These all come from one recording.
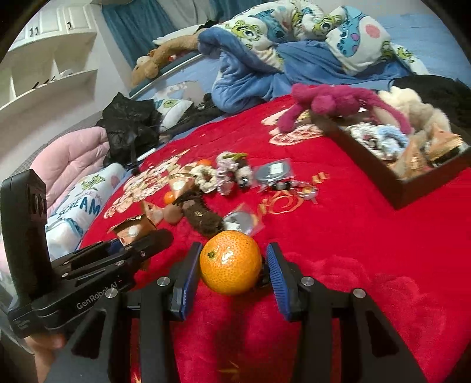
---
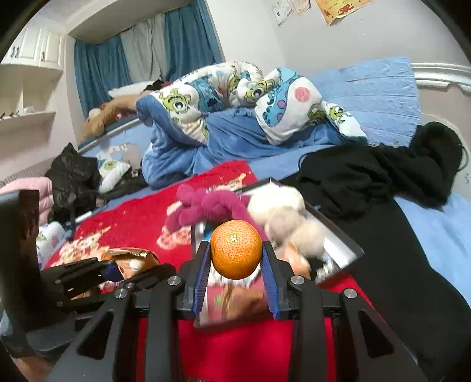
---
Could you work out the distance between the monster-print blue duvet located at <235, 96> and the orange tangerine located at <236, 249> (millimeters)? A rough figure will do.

About 1159 mm

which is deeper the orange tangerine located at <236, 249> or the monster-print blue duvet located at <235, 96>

The monster-print blue duvet

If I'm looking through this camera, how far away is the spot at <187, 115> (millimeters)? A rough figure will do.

About 831 mm

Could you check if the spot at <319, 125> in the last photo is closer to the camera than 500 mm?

No

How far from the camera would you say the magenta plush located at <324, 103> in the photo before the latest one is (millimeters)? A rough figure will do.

About 250 mm

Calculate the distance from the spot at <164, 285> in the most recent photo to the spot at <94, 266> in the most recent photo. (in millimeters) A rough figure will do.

About 115 mm

